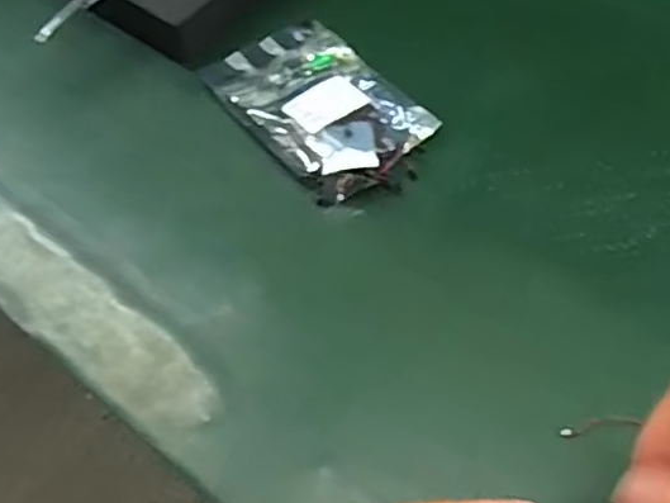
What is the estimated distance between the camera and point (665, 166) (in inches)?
15.47

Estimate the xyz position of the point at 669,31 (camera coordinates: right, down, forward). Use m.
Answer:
(0.201, -0.133, 0.453)

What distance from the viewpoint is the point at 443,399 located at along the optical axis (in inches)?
13.57

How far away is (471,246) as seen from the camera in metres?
0.379

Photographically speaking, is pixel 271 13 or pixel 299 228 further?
pixel 271 13

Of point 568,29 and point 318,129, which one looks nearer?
point 318,129

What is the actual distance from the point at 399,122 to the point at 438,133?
0.071 feet

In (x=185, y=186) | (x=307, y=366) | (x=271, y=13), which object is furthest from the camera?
(x=271, y=13)

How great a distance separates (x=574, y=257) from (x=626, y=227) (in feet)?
0.099

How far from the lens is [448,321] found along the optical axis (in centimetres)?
36.3

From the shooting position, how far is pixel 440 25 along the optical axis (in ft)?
1.561

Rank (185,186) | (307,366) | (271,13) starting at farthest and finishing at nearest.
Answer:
(271,13), (185,186), (307,366)

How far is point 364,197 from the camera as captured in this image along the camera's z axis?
0.385 m

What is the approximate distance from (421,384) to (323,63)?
195 millimetres

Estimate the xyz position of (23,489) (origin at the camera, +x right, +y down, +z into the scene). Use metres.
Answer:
(-0.414, 0.313, 1.035)

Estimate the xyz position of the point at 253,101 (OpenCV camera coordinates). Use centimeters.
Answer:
(-4.5, -8.4, 42.0)

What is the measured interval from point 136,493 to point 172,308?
757 mm

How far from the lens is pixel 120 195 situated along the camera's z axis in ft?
1.294

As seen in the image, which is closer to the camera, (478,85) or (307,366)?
(307,366)

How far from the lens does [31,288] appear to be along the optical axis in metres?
0.359

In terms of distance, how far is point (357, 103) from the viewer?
411 millimetres

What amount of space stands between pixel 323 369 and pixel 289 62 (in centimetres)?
18.7

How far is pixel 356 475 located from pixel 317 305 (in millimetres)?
78
